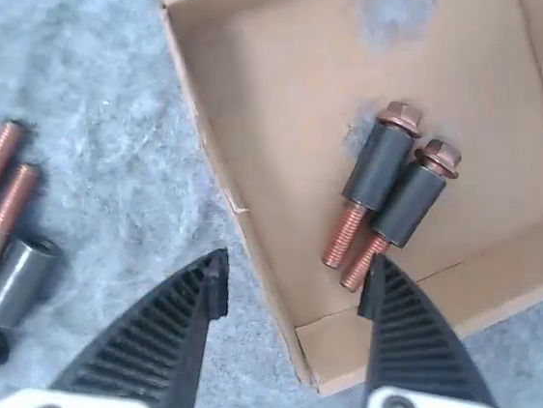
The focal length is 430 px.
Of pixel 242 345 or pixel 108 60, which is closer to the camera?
pixel 108 60

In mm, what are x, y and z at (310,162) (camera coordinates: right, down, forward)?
(17, -18, 190)

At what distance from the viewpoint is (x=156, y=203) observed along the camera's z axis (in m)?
0.184

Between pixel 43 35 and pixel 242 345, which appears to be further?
pixel 242 345

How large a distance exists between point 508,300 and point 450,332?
0.091 metres

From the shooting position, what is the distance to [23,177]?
17.3cm

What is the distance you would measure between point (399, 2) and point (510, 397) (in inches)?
7.67

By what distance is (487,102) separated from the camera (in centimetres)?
19.7

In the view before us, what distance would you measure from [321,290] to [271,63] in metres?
0.102

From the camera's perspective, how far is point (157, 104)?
0.179 meters

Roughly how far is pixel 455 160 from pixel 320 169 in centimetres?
5.9

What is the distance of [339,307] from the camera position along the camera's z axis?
200 mm

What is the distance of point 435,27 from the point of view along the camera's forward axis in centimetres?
18.9

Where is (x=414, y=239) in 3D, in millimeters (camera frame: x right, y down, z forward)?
(66, 16, 200)

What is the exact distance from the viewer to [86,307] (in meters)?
0.186

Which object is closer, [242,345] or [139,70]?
[139,70]

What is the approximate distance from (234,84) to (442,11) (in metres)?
0.097

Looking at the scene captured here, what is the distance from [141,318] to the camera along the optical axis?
9.8 cm

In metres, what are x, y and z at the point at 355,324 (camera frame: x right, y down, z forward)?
(0.037, 0.053, 0.194)

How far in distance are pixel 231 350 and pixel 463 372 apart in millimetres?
128

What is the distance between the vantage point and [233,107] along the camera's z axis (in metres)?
0.182
